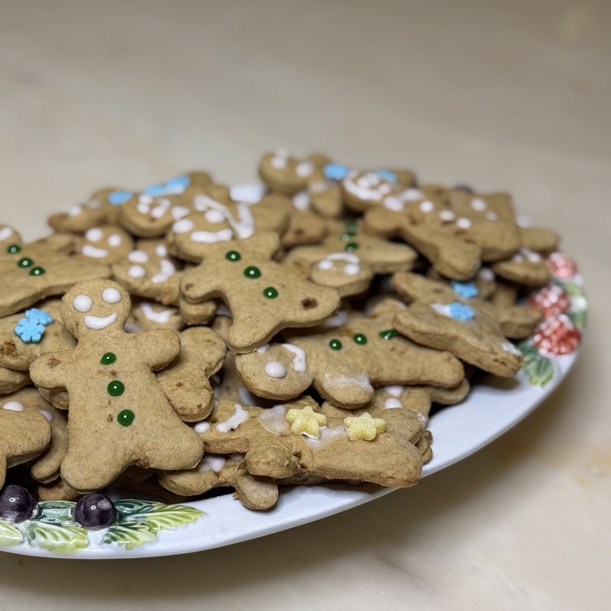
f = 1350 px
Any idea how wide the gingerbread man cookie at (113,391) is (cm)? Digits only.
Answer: 6.5
